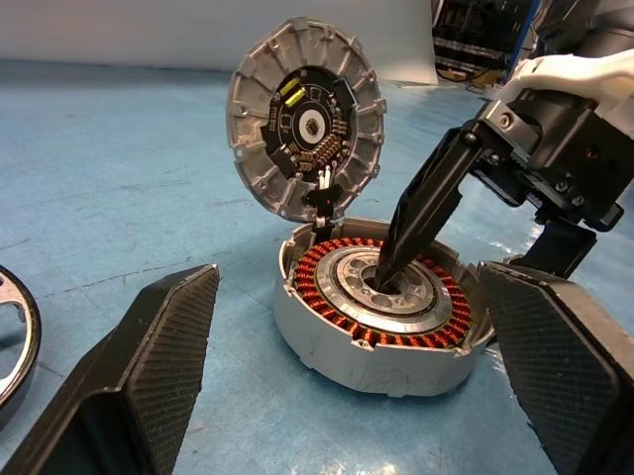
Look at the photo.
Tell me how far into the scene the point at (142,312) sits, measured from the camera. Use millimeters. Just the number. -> 73
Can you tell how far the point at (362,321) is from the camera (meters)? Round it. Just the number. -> 0.15
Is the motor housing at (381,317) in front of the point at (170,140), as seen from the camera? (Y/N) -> Y.
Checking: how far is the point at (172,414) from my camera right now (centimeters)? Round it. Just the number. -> 7
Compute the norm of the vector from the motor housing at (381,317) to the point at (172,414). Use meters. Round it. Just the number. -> 0.10
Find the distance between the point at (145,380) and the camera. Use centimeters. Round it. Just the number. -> 6
